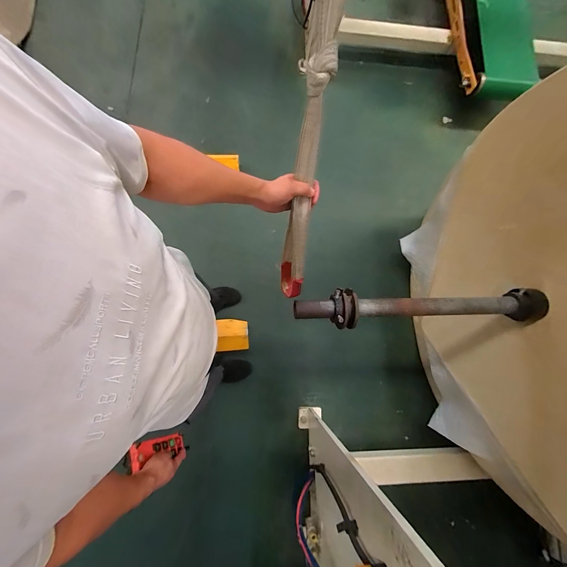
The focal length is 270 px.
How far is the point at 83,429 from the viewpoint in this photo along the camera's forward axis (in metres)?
0.22

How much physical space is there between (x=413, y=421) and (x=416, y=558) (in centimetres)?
114.1

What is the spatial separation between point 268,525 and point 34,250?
1724 millimetres

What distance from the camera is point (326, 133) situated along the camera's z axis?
1.78 meters

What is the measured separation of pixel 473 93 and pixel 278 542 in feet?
9.13

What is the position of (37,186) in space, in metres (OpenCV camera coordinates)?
(-0.180, -0.071, 0.197)

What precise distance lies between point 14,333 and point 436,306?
0.94 metres

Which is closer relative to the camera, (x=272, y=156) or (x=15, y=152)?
(x=15, y=152)

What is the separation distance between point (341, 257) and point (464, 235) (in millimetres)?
672

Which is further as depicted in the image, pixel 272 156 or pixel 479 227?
pixel 272 156

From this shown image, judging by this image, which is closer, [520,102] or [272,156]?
[520,102]

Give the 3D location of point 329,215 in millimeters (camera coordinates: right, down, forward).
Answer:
(308, -461, 1812)

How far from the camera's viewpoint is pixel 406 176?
1.76 m

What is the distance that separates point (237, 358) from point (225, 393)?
224mm

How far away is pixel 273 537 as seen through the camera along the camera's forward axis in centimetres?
131.7

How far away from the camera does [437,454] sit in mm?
1366

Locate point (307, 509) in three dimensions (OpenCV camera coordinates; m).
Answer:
(0.113, 1.052, 1.251)

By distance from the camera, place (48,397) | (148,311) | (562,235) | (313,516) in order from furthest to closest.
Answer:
(313,516) → (562,235) → (148,311) → (48,397)

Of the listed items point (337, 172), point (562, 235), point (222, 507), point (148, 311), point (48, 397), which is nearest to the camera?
point (48, 397)

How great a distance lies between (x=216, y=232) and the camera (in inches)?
65.09

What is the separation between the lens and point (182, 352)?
0.35 metres

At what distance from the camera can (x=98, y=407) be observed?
0.746ft

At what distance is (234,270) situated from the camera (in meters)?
1.61
